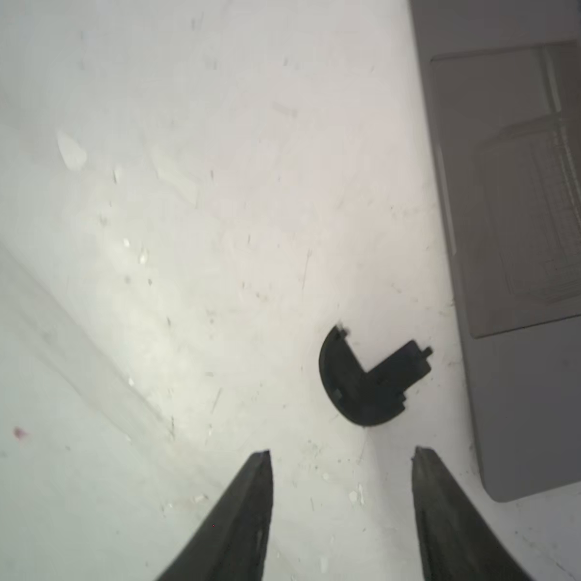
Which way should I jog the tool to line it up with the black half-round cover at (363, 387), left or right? For alignment with the black half-round cover at (363, 387), the direction of travel is right.
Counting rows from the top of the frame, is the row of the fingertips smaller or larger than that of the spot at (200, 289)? The row number is larger for the fingertips.
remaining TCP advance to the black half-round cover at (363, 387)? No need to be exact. The remaining forward travel before the fingers are even with the black half-round cover at (363, 387) is 0.07 m.
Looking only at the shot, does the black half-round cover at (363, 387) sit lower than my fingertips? No.
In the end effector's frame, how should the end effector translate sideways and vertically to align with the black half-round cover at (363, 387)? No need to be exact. The in-plane displacement from the gripper axis to the black half-round cover at (363, 387) amounts to 0.01 m to the right and 0.04 m down.
